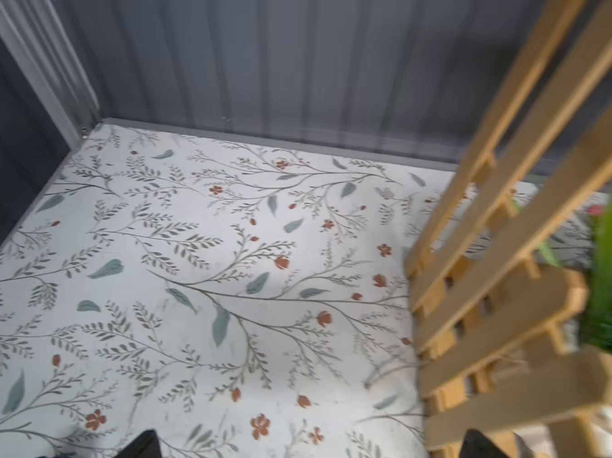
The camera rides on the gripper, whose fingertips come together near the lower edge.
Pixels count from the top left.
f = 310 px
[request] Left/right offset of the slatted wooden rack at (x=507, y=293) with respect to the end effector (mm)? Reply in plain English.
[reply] Looks like 103 millimetres to the right.
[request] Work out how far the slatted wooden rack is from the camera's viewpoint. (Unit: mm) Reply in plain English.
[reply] The slatted wooden rack sits about 158 millimetres away.
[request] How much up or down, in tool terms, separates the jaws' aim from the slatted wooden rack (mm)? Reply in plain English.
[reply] Roughly 7 millimetres up.
